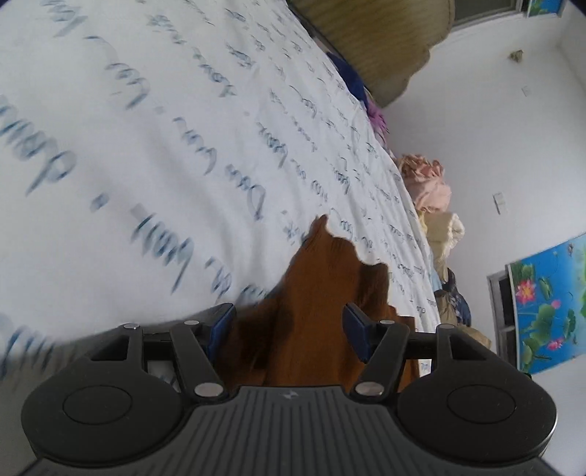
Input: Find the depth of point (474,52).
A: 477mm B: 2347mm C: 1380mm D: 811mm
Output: C
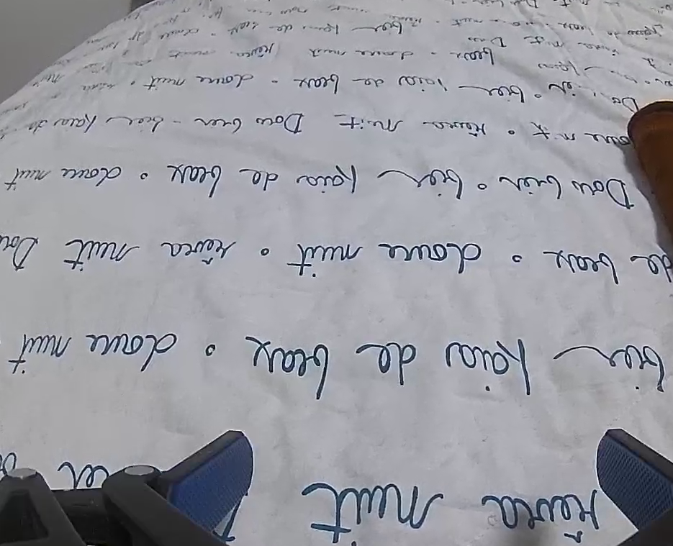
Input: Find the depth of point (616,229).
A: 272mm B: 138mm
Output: A
